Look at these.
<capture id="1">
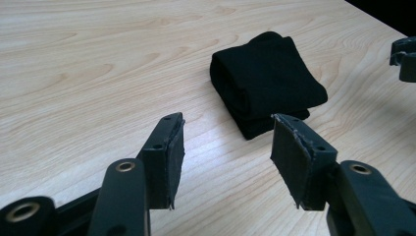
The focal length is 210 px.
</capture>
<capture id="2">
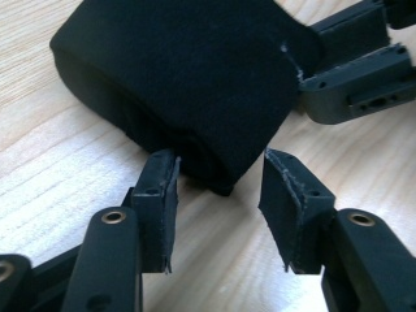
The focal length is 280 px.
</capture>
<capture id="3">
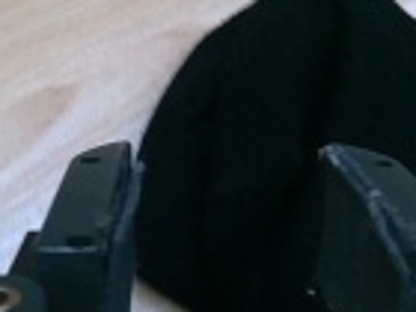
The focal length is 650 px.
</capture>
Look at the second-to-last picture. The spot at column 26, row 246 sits 95 millimetres from the camera.
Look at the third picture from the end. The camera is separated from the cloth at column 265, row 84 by 180 millimetres.
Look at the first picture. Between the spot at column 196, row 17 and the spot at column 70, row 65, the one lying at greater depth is the spot at column 196, row 17.
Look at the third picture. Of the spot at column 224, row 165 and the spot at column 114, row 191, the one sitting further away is the spot at column 224, row 165.
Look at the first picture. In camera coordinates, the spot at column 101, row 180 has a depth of 145 millimetres.
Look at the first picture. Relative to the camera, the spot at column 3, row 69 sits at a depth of 185 millimetres.
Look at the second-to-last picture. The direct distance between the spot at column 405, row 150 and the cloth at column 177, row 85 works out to 118 millimetres.
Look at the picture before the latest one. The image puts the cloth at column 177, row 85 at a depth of 98 millimetres.
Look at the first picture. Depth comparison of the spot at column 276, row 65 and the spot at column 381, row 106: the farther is the spot at column 381, row 106.
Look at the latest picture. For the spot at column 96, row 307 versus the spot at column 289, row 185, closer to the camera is the spot at column 96, row 307.
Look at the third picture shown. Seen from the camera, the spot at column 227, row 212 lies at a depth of 128 millimetres.
